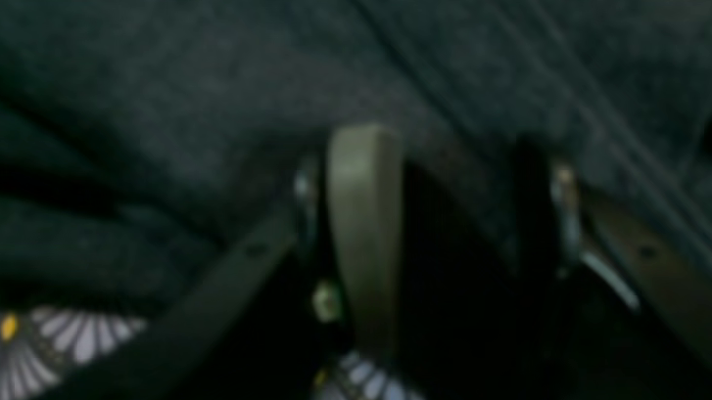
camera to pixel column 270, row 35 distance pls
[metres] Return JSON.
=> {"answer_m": 0.121}
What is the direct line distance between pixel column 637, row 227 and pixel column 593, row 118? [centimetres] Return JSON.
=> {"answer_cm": 3.2}
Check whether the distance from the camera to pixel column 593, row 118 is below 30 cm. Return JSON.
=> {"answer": true}
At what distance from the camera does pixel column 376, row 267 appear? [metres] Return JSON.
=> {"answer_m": 0.090}
